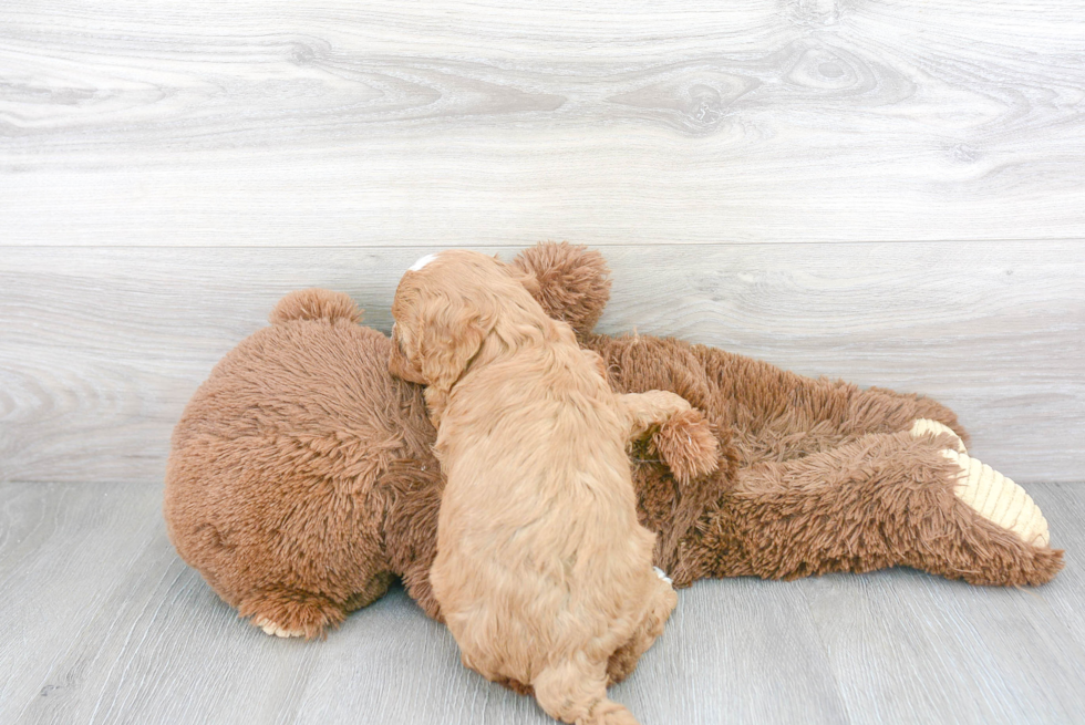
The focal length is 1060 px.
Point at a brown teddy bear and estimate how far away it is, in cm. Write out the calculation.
Pixel: (715, 488)
Edges: (171, 455), (1034, 508)
Size in the image = sqrt((1034 - 171)^2 + (508 - 455)^2) = 865 px
True size ≈ 62.0 cm
Depth = focal length * true size / size in the image = 1060 * 62.0 / 865 = 76.0 cm
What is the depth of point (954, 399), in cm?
87.0
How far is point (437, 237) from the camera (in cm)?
82.5
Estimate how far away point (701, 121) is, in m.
0.79
